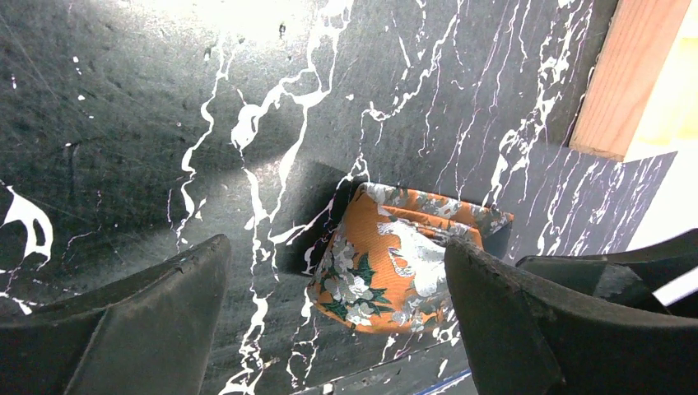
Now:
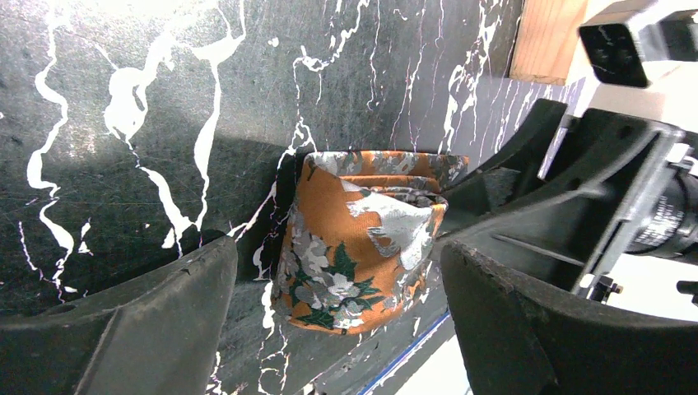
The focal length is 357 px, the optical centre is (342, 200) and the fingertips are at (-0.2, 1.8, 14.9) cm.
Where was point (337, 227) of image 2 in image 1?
[366, 239]
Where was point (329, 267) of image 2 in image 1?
[353, 269]
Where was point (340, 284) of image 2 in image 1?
[358, 285]
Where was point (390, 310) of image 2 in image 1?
[397, 324]
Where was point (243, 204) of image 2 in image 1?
[305, 210]
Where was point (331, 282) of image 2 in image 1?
[352, 282]
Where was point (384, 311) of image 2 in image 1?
[391, 322]
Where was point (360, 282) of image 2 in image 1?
[375, 289]
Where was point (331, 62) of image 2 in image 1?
[392, 115]
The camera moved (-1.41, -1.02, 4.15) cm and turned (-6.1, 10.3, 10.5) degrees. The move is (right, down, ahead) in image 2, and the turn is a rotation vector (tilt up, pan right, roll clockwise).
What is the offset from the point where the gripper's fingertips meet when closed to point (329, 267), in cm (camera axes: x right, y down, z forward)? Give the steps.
Match in image 1: (353, 269)
Lens distortion: small
Without the rotation = (353, 269) rotated by (6.1, -10.3, -10.5) degrees = (298, 233)
Shift in y = 233 - 267 = -34 px
Pixels from centre = 233 - 200 = 33 px
Depth = (focal length * move down - pixels from centre * move ahead) / shift = (357 * (-1.02) - 33 * 4.15) / (-34) = (-364.14 - 136.95) / (-34) = -501.09 / (-34) = 14.7 cm
Right of the camera = (x - centre x) * depth / focal length = (329 - 342) * 14.7 / 357 = -0.5 cm
Down from the camera = (y - centre y) * depth / focal length = (267 - 200) * 14.7 / 357 = 2.8 cm
Offset = (right, down, depth) - fingertips = (-0.5, 2.8, 14.7) - (-0.2, 1.8, 14.9) = (-0.3, 1.0, -0.2) cm
Between the fingers? yes
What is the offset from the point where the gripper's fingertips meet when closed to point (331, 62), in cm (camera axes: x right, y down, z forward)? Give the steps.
Match in image 1: (392, 115)
Lens distortion: small
Without the rotation = (392, 115) rotated by (6.1, -10.3, -10.5) degrees = (308, 72)
Shift in x = 308 - 331 = -23 px
Pixels from centre = 308 - 342 = -34 px
Depth = (focal length * move right - pixels from centre * move ahead) / shift = (357 * (-1.41) - (-34) * 4.15) / (-23) = (-503.37 - (-141.1)) / (-23) = -362.27 / (-23) = 15.8 cm
Right of the camera = (x - centre x) * depth / focal length = (331 - 342) * 15.8 / 357 = -0.5 cm
Down from the camera = (y - centre y) * depth / focal length = (62 - 200) * 15.8 / 357 = -6.1 cm
Offset = (right, down, depth) - fingertips = (-0.5, -6.1, 15.8) - (-0.2, 1.8, 14.9) = (-0.3, -7.9, 0.9) cm
Between the fingers? no
